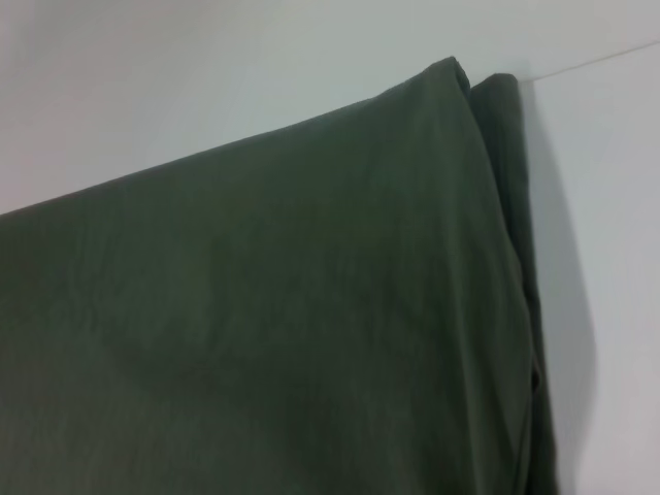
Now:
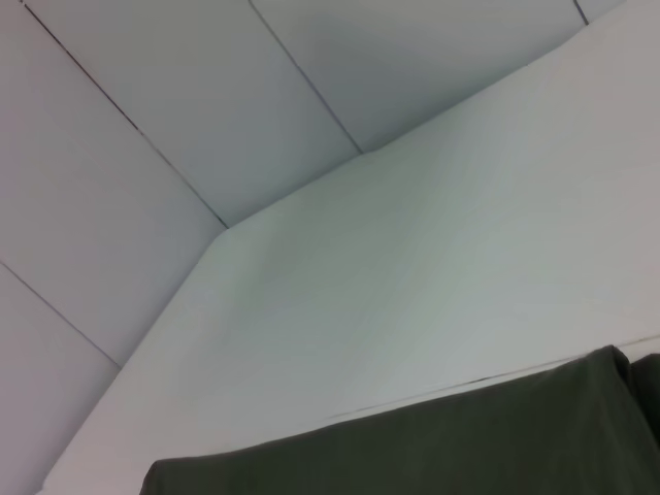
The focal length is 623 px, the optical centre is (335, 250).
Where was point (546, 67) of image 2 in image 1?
out of view
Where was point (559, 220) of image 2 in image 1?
out of view
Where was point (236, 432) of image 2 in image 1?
out of view
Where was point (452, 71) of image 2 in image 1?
out of view
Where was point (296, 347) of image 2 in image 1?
[65, 132]
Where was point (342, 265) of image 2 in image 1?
[128, 36]
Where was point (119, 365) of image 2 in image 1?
out of view
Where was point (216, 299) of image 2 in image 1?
out of view
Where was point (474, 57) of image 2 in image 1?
out of view
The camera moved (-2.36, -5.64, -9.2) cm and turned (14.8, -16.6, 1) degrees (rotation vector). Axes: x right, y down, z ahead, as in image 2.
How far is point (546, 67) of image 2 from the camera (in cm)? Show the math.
Match in image 1: out of view, so can't triangulate
Depth by eye ≈ 83.2 cm
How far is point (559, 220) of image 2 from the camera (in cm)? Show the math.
Match in image 1: out of view, so can't triangulate
Depth by eye ≈ 54.6 cm
